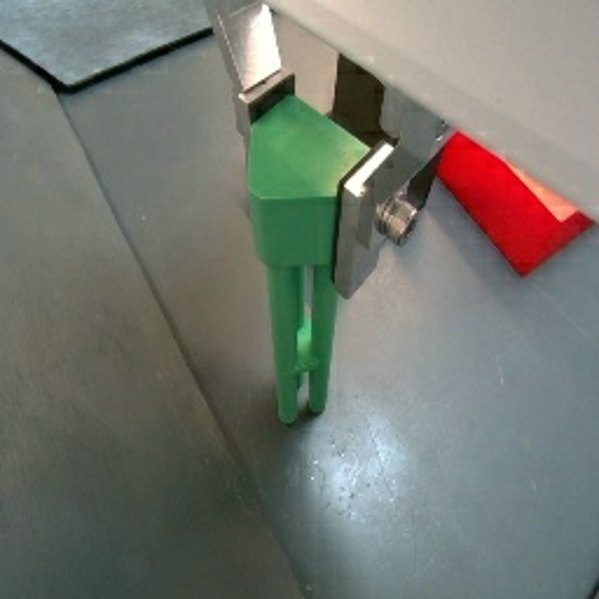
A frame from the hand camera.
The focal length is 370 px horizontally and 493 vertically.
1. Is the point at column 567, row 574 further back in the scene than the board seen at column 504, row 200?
No.
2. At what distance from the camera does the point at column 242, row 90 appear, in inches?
5.3 in.
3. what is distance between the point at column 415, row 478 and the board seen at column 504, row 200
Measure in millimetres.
178 mm.
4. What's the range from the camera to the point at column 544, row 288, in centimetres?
28.6 cm.
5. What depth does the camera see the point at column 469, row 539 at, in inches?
8.2 in.
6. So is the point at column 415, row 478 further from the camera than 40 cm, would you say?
No.
